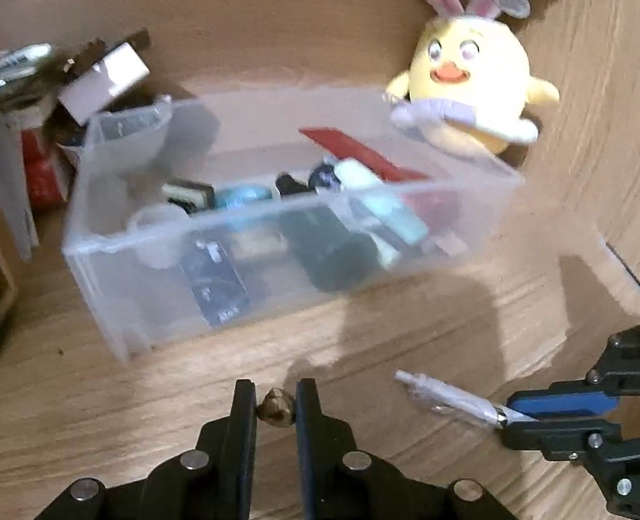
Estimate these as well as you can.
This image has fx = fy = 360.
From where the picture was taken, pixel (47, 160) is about 21.1 centimetres away.
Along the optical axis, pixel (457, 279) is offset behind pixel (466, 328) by 3.3 centimetres.
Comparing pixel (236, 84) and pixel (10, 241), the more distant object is pixel (236, 84).
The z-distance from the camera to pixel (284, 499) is 12.3 centimetres.
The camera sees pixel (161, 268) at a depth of 13.3 centimetres.
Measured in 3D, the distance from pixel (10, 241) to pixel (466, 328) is 25.5 centimetres.
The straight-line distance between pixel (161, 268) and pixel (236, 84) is 29.6 centimetres.
